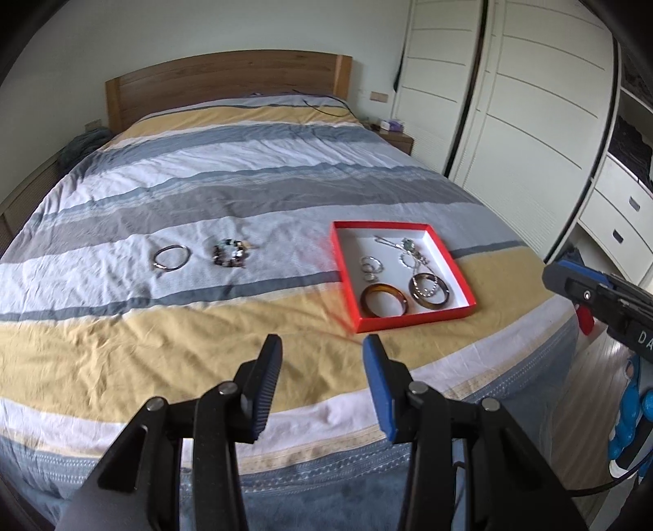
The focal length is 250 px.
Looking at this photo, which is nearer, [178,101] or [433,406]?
[433,406]

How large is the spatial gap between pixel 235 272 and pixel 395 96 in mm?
2214

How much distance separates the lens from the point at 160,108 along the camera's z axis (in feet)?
3.851

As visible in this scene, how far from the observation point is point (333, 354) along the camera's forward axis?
0.296m

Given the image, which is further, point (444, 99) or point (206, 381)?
point (444, 99)

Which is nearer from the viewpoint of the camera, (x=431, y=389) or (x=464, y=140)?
(x=431, y=389)

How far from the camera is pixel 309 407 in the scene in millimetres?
250

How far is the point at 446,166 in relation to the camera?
147.8cm

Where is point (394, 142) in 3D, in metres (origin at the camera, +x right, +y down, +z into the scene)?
(0.548, -1.013, 1.679)

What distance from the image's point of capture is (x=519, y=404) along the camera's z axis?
0.240 meters

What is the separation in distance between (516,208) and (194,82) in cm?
215.5

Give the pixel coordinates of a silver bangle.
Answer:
(171, 257)

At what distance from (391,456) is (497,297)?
35.2 cm

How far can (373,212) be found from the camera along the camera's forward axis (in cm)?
53.4

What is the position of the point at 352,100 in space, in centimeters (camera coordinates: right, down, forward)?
(23.8, -143.0, 168.5)

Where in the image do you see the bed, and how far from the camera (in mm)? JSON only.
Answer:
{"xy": [122, 339], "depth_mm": 259}

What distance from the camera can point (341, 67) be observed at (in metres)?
1.386

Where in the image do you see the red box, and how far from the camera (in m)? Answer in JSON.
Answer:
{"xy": [402, 320], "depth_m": 0.321}

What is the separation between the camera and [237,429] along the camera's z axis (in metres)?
0.063

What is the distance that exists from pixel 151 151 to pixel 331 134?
846mm
